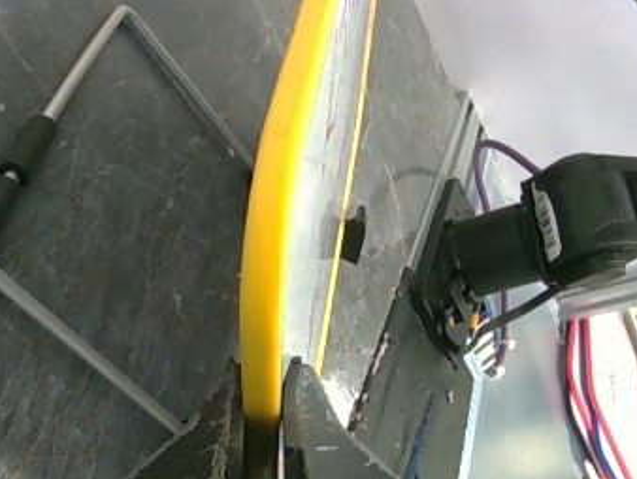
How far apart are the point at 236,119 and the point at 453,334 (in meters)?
0.241

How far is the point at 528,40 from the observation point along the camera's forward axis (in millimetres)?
788

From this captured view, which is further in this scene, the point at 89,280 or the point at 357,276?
the point at 357,276

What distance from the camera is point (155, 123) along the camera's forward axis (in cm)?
31.3

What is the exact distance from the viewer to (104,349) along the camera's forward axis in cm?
24.7

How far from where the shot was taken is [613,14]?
75.9 centimetres

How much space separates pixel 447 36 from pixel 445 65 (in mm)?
30

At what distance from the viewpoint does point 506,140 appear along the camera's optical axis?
0.844m

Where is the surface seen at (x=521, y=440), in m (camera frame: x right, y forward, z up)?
(0.176, 0.643, -0.175)

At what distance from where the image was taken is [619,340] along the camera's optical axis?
1159mm

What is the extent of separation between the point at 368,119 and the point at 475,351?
20.1cm

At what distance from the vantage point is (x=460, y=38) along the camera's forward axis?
800 millimetres

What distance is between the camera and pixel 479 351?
1.941 ft

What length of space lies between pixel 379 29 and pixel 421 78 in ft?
0.271

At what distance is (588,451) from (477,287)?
39.6cm

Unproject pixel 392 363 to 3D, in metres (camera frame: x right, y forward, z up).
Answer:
(0.045, 0.454, -0.076)

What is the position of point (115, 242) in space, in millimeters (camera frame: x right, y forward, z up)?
(-75, 269, -1)

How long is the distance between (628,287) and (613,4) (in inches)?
12.28

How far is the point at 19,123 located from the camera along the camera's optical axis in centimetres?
24.5

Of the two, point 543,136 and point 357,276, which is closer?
point 357,276

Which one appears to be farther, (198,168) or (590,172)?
(590,172)

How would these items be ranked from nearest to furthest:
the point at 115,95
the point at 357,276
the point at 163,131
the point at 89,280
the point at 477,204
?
the point at 89,280, the point at 115,95, the point at 163,131, the point at 357,276, the point at 477,204

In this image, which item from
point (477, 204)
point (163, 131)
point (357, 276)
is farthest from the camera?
point (477, 204)
